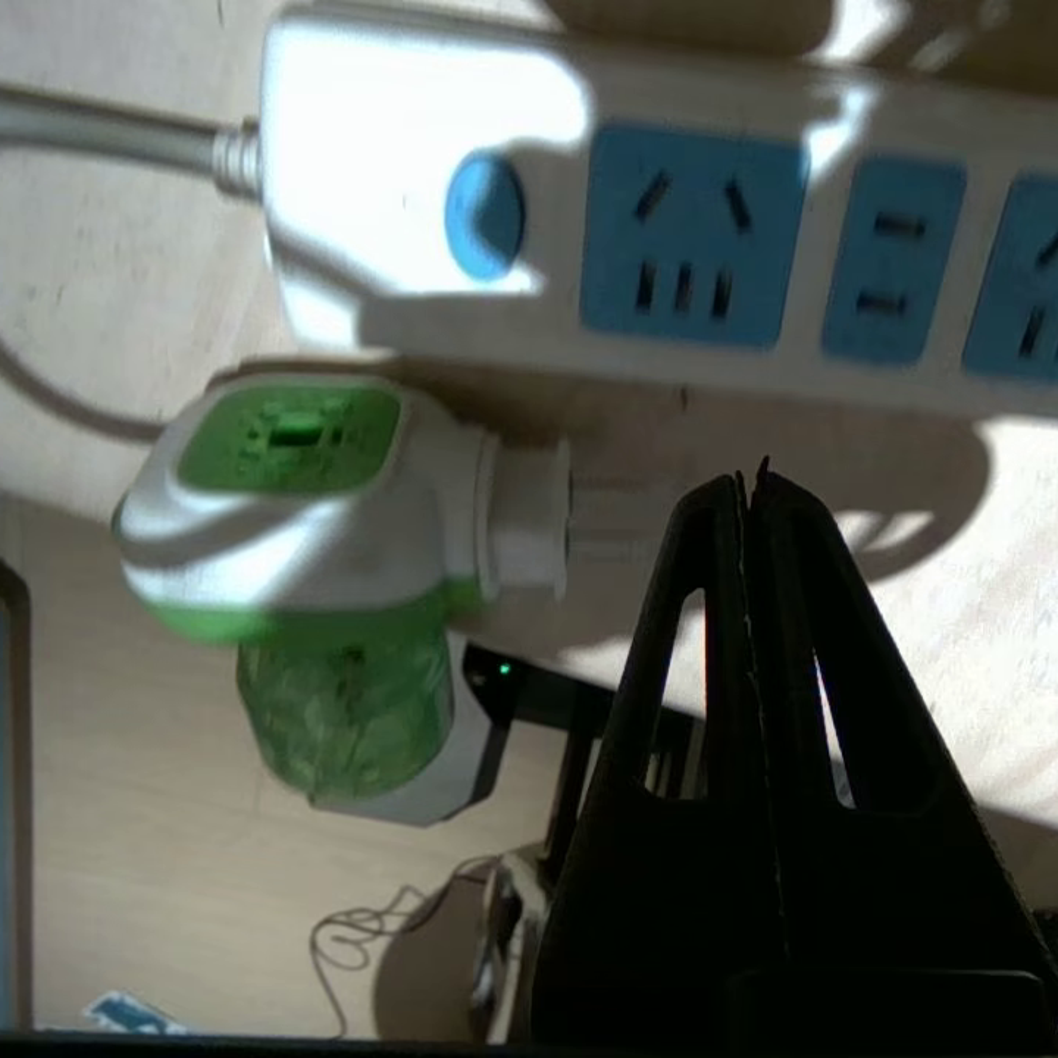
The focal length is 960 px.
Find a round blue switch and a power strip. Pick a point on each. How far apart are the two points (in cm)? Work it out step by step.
Round blue switch: pixel (481, 196), depth ≈ 15.7 cm
Power strip: pixel (566, 207), depth ≈ 15.8 cm
Gap in the image plane ≈ 1.4 cm
Depth gap = 15.8 − 15.7 = 0.1 cm
Total distance = √(gap in the image plane² + depth gap²) = √(1.4² + 0.1²) = 1.4 cm
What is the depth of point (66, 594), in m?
1.183
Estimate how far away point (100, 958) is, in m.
1.520
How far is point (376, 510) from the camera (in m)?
0.163
